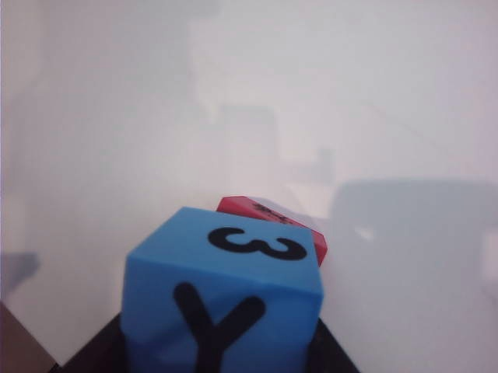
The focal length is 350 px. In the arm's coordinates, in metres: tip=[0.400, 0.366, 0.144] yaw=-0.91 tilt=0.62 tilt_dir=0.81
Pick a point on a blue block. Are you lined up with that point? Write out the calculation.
Blue block: at (223, 293)
Going straight down, the gripper lands at: (220, 322)
Gap right in the picture ≈ 0.001 m
Gap up in the picture ≈ 0.008 m
Picture right, in the arm's axes = (cos(yaw), sin(yaw)) = (cos(-0.91), sin(-0.91)) = (0.614, -0.790)
Picture up, in the arm's axes = (-sin(yaw), cos(yaw)) = (0.790, 0.614)
Move = gap right * picture right + gap up * picture up = 0.001 * (0.614, -0.790) + 0.008 * (0.790, 0.614) = (0.007, 0.004) m
New position = tip + move = (0.400, 0.366) + (0.007, 0.004) = (0.407, 0.370) m
Distance to move = sqrt(0.007^2 + 0.004^2) = 0.008 m
Lined up (within 0.02 m)? 0.008 < 0.02, so yes
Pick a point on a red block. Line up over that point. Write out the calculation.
Red block: at (243, 206)
Going straight down, the gripper lands at: (220, 322)
Gap right in the picture ≈ -0.006 m (measured in the arm's xy plane; from this camera angle, the point appears right of the landing spot)
Gap up in the picture ≈ 0.031 m
Picture right, in the arm's axes = (cos(yaw), sin(yaw)) = (cos(-0.91), sin(-0.91)) = (0.614, -0.790)
Picture up, in the arm's axes = (-sin(yaw), cos(yaw)) = (0.790, 0.614)
Move = gap right * picture right + gap up * picture up = -0.006 * (0.614, -0.790) + 0.031 * (0.790, 0.614) = (0.021, 0.024) m
New position = tip + move = (0.400, 0.366) + (0.021, 0.024) = (0.421, 0.390) m
Distance to move = sqrt(0.021^2 + 0.024^2) = 0.032 m
Lined up before the move (within 0.02 m)? 0.032 >= 0.02, so no
